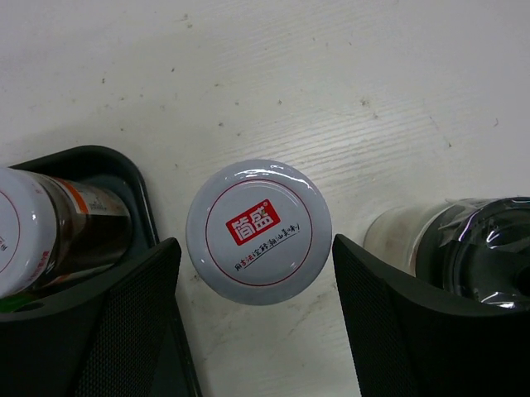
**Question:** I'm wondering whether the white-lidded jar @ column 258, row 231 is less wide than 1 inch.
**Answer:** Nope.

